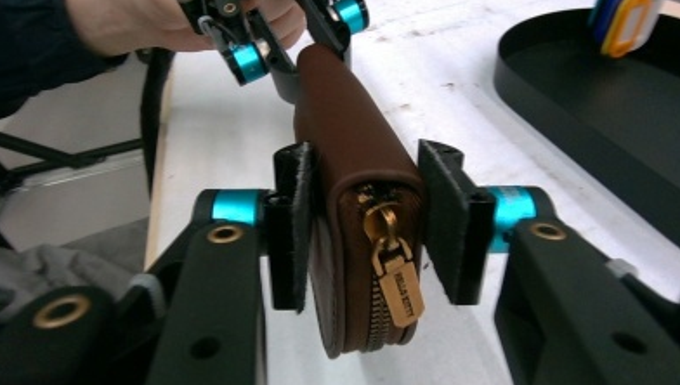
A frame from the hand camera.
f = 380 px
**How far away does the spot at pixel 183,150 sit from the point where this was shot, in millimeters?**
324

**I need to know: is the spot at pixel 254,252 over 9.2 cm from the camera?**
No

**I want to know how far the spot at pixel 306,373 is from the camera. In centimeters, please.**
17.7

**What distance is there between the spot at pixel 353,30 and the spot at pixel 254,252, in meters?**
0.133

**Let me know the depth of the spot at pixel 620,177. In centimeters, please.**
21.9

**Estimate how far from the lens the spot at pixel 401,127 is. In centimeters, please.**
30.4

